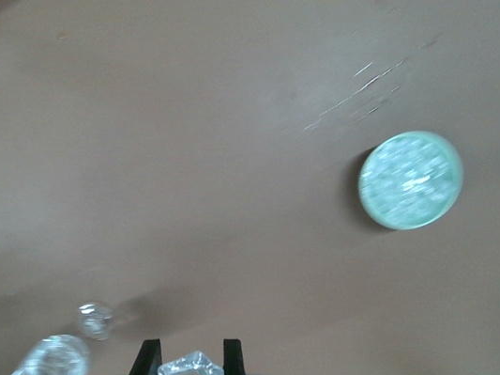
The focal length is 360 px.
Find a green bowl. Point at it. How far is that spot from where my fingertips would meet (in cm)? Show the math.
Where the fingertips would meet: pixel (191, 359), depth ≈ 16.4 cm
Green bowl: pixel (412, 174), depth ≈ 52.5 cm
Forward = object depth − fingertip depth = 52.5 − 16.4 = 36.1 cm
Right of the fingertips ≈ 29.8 cm
Down from the fingertips ≈ -13.6 cm
Distance = √(forward² + right² + down²) = √(36.1² + 29.8² + (-13.6)²) = 48.7 cm
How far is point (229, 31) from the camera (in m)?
0.535
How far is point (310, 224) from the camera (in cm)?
57.6
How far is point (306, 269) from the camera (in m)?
0.588
